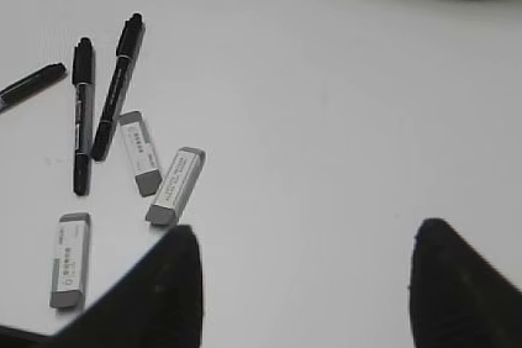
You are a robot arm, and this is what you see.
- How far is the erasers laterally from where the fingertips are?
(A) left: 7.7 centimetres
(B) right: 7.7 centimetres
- A
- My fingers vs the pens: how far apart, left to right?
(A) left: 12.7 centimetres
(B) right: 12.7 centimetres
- A
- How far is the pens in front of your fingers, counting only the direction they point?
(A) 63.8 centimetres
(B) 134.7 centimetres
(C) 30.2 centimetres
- C
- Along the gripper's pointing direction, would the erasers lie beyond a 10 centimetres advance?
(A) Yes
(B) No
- A
